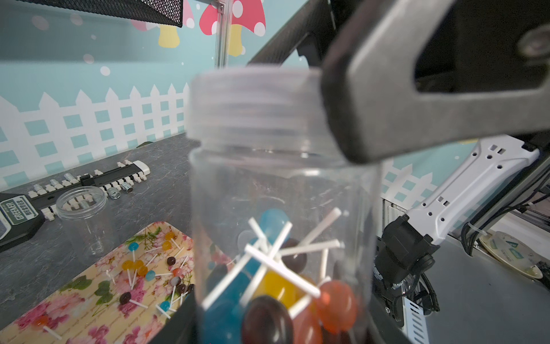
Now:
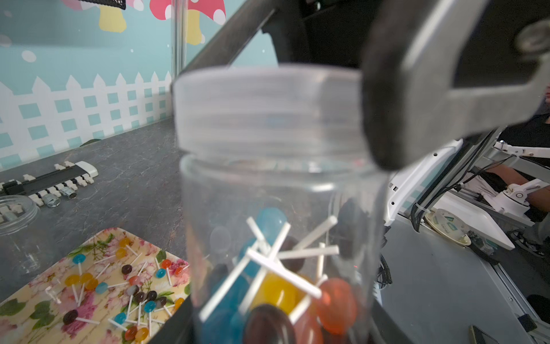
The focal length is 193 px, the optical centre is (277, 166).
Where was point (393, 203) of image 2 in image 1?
[443, 219]
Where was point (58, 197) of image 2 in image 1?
[119, 190]
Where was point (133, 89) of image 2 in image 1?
[181, 98]
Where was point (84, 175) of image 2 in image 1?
[139, 173]
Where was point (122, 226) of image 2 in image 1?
[168, 220]
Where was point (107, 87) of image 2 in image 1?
[160, 95]
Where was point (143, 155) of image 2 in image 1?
[187, 157]
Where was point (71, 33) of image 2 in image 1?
[137, 50]
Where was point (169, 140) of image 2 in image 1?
hidden
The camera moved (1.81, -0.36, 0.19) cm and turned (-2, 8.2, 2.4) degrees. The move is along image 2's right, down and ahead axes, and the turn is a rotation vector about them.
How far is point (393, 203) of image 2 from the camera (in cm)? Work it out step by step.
Match in image 1: (443, 219)
Lens distortion: small
With the camera's turn undone = (443, 219) rotated by (2, -8.2, -2.4) degrees = (401, 201)
Disparity in x = 401 - 393 = 8 px, too small to triangulate
Depth ≈ 37.2 cm
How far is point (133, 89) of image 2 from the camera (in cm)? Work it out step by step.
Match in image 1: (181, 98)
Lens distortion: small
With the camera's turn undone = (181, 98) rotated by (2, -8.2, -2.4) degrees = (139, 89)
Disparity in x = 139 - 133 = 6 px, too small to triangulate
Depth ≈ 64.5 cm
